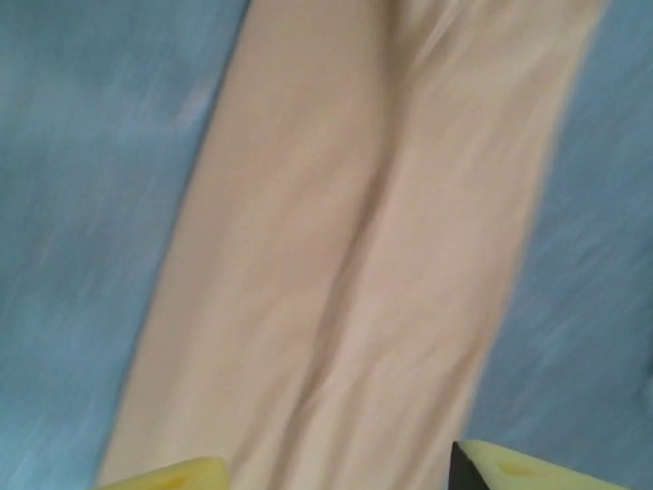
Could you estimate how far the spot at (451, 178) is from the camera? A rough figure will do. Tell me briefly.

The estimated depth of the spot at (451, 178) from the camera is 0.30 metres.

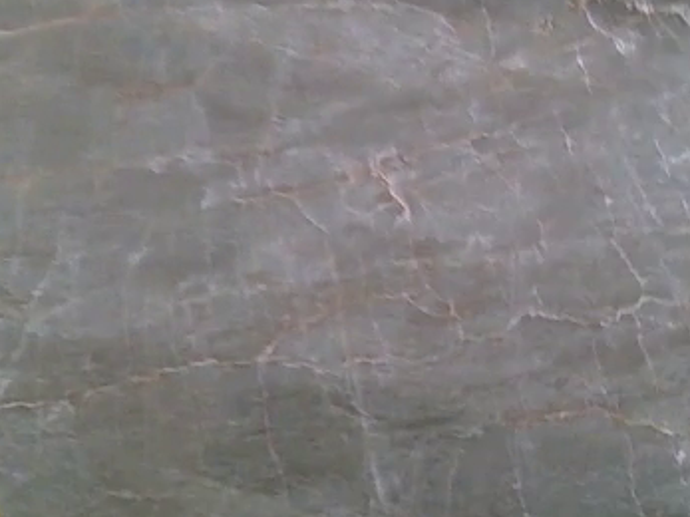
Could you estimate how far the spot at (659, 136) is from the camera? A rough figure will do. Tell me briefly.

The estimated depth of the spot at (659, 136) from the camera is 0.20 metres.

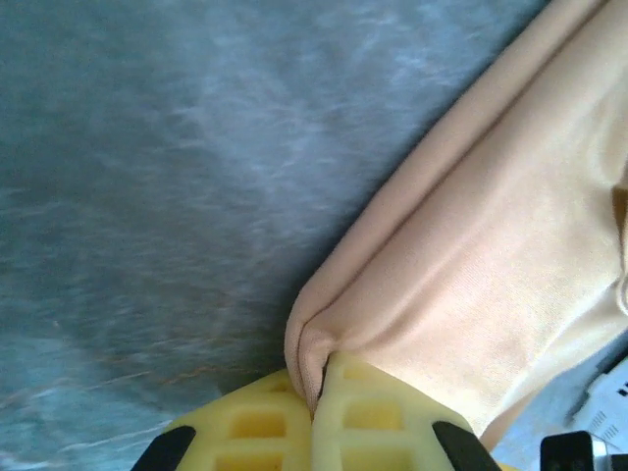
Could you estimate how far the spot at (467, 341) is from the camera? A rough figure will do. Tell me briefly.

The estimated depth of the spot at (467, 341) from the camera is 0.12 metres.

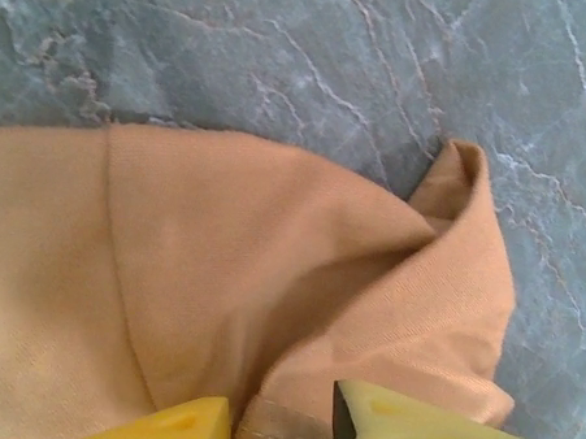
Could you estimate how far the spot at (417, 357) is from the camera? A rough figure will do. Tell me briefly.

The estimated depth of the spot at (417, 357) from the camera is 0.12 metres.

